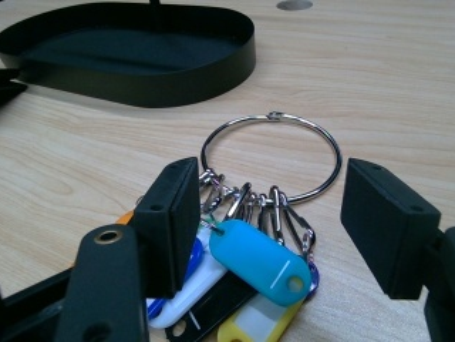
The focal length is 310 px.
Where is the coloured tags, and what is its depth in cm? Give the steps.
Pixel: (255, 260)
Edges: (218, 231), (308, 294)
Span in pixels = sqrt((308 - 218)^2 + (294 - 231)^2) = 110 px
True span: about 4.6 cm
Distance = focal length * true span / span in pixels = 310 * 4.6 / 110 = 13.0 cm
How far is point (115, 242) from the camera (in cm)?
6.7
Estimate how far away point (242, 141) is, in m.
0.216
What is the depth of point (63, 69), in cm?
26.8
